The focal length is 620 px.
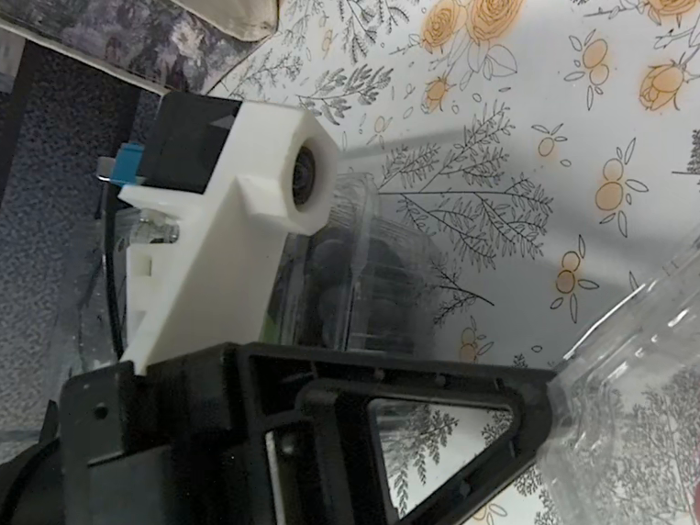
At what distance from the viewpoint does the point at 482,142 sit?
11.44 inches

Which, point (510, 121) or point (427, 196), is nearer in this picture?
point (510, 121)

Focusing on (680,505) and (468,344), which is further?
(468,344)

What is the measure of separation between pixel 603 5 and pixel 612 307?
12.3 cm

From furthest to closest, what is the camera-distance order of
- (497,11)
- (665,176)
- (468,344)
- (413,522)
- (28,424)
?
(28,424), (497,11), (468,344), (665,176), (413,522)

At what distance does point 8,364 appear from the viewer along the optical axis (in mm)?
729

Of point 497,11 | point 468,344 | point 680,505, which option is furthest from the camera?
point 497,11

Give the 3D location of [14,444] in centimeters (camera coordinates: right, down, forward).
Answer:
(-30.6, 16.5, 74.2)

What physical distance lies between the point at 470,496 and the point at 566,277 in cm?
11.7

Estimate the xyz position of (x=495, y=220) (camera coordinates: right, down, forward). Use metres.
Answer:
(0.066, -0.018, 0.275)

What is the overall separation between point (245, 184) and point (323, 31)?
0.282m

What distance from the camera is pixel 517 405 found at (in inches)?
5.80

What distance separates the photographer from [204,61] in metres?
0.573

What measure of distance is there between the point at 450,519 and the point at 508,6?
0.766 ft

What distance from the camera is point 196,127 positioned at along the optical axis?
0.200 metres

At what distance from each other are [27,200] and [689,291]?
2.198 ft

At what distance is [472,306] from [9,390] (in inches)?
23.16

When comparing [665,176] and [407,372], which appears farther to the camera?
[665,176]

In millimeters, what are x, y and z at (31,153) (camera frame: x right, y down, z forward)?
(-285, -99, 716)

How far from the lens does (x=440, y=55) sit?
329 mm

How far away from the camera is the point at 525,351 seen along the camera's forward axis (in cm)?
24.7

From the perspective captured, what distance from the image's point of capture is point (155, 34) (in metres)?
0.581

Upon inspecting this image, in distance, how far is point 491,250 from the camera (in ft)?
0.896
